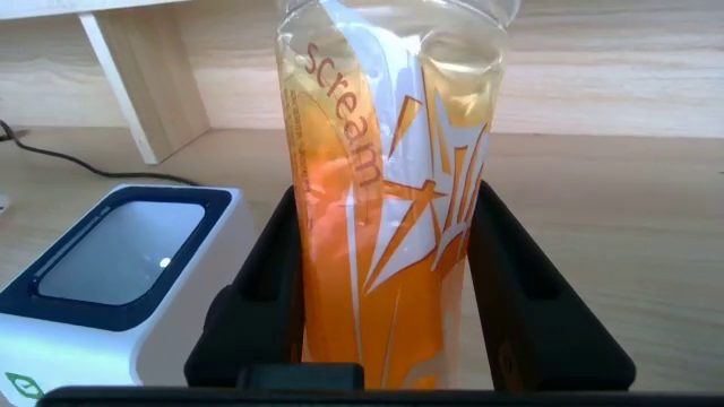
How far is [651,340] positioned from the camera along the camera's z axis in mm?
191

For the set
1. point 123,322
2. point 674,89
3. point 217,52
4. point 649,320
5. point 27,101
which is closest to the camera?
point 123,322

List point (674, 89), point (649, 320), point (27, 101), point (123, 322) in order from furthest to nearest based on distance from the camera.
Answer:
point (27, 101)
point (674, 89)
point (649, 320)
point (123, 322)

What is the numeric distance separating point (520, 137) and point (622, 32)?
12.3cm

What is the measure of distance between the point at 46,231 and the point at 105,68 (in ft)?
0.566

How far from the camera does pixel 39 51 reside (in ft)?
1.701

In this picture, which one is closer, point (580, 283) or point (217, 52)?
point (580, 283)

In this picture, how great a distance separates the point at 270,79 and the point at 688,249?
42.6cm

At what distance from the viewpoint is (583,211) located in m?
0.281

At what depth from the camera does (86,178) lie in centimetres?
41.8

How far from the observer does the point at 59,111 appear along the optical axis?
57.4cm

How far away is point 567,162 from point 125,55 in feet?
1.495

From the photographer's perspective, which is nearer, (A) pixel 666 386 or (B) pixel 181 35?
(A) pixel 666 386

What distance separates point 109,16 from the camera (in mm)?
364

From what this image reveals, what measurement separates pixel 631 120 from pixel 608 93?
0.038 metres

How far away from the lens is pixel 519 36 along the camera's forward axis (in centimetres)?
35.1

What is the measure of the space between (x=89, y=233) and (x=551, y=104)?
40.7 centimetres

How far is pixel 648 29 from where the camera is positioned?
321 millimetres

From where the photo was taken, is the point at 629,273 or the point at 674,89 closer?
the point at 629,273

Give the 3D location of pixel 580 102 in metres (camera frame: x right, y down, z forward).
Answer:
(0.223, -0.106, 0.368)

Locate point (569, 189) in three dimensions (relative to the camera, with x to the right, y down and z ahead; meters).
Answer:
(0.175, -0.015, 0.305)

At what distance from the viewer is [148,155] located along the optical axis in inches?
16.87

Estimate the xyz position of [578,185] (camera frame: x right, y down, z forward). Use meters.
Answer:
(0.184, -0.018, 0.308)
